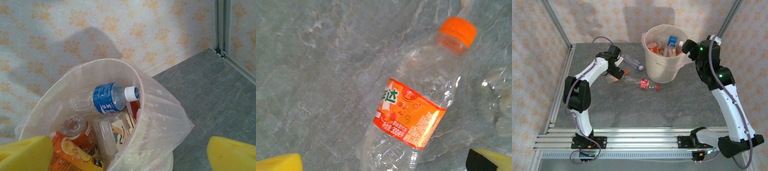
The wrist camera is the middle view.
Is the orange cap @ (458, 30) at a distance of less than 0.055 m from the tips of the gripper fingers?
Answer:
Nope.
